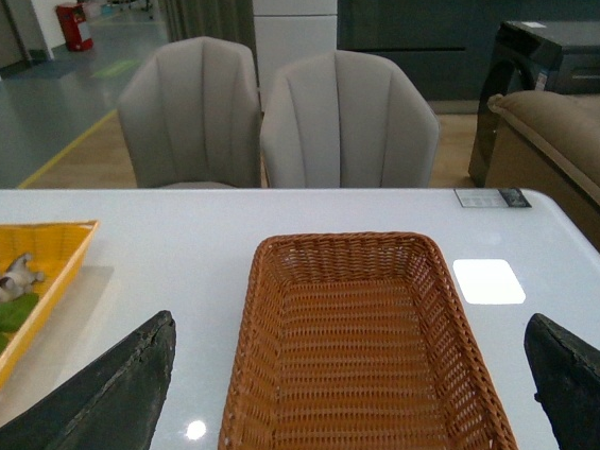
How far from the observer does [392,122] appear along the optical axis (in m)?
1.096

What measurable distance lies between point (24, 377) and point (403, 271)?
0.483 meters

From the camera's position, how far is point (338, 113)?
112.1cm

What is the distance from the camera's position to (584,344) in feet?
0.275

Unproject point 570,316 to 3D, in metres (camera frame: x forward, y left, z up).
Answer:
(0.550, -0.365, -0.124)

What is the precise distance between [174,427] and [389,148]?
882 millimetres

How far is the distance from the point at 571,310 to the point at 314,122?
2.482 ft

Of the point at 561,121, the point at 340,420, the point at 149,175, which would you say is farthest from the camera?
the point at 149,175

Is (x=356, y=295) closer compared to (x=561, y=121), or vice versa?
(x=356, y=295)

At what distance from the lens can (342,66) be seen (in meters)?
1.090

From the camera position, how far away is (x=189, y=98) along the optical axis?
1.377 meters

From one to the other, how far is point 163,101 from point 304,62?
0.540 meters

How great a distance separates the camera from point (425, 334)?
499 mm

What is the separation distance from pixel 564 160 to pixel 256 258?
3.442 ft

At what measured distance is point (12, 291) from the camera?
0.569 meters

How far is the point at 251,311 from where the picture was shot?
0.470 metres

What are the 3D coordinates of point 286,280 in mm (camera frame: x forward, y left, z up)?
(586, 19, -77)

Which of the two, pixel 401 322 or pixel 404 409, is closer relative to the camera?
pixel 404 409

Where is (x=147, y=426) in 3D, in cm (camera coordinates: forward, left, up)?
(8.6, 3.1, -4.1)

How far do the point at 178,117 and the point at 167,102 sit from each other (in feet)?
0.188

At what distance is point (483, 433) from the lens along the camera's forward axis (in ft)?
1.194

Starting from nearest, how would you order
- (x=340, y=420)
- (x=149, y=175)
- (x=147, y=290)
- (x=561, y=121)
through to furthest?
1. (x=340, y=420)
2. (x=147, y=290)
3. (x=561, y=121)
4. (x=149, y=175)
